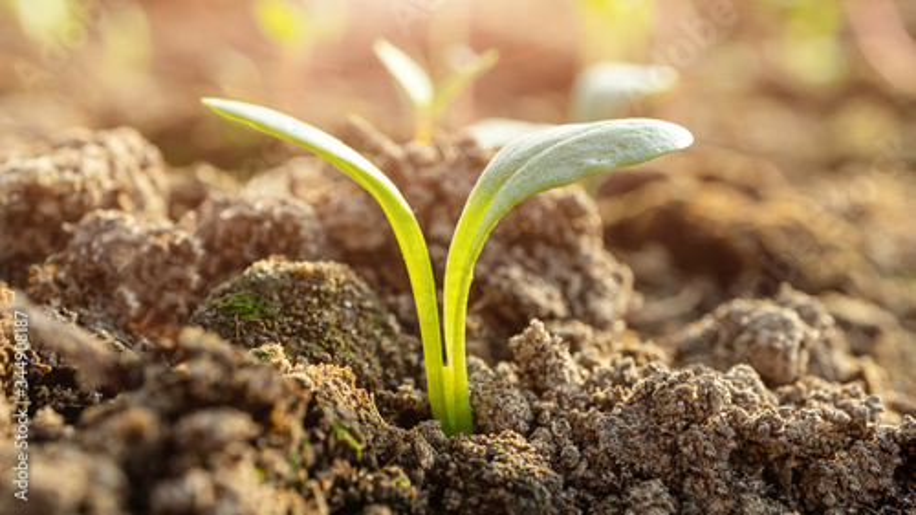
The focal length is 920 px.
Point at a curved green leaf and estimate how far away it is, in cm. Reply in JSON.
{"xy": [387, 206], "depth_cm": 9.7}
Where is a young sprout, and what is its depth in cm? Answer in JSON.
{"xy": [475, 220], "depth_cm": 9.7}
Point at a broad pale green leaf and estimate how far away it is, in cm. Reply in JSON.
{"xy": [539, 176], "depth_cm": 9.2}
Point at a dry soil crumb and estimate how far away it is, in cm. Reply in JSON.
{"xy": [312, 319], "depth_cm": 10.9}
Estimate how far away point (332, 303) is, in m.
0.11
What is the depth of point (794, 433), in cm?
10.2
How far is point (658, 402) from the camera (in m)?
0.10
